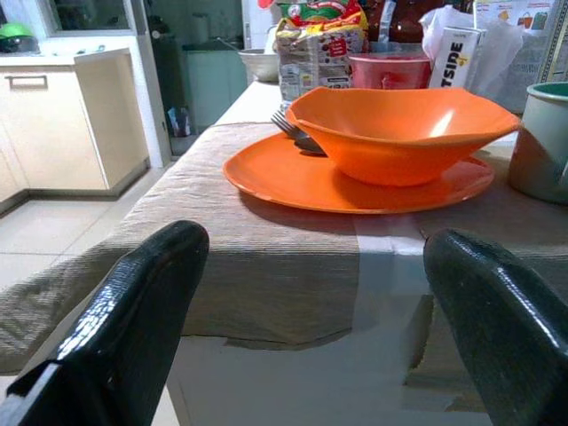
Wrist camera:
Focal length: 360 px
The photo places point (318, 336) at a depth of 270 mm.
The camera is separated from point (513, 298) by 66 mm.
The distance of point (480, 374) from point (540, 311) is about 23 mm.
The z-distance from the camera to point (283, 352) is 300 mm.
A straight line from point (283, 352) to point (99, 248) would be 165 mm long.
